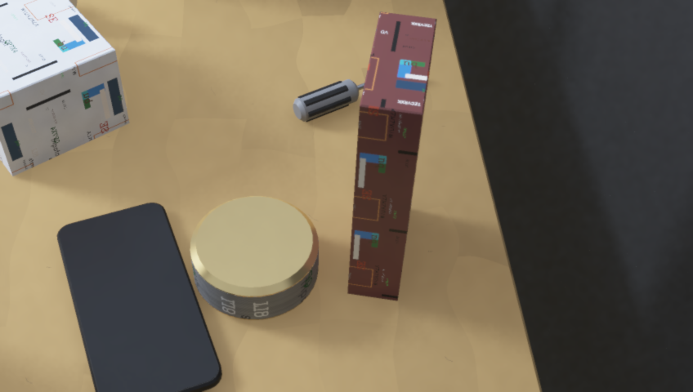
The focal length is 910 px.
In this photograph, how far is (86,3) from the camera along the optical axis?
819 millimetres

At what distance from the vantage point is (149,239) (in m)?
0.632

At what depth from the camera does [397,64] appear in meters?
0.511

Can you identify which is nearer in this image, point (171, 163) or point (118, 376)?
point (118, 376)

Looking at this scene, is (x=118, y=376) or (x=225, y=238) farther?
(x=225, y=238)

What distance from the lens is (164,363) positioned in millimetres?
568

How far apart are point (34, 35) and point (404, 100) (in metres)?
0.323

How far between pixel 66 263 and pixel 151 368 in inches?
4.15

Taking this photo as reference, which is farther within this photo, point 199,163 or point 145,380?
point 199,163

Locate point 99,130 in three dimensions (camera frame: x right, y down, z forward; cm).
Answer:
(-19.1, -5.1, 70.3)

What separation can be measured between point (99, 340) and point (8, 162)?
0.563 ft

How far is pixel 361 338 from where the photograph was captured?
0.595 meters

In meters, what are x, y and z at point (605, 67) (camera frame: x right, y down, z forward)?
(0.211, -0.105, 0.740)

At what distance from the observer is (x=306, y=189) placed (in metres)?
0.680

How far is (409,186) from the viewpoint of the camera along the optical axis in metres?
0.529

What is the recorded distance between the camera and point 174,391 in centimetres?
55.5

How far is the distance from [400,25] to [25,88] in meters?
0.275
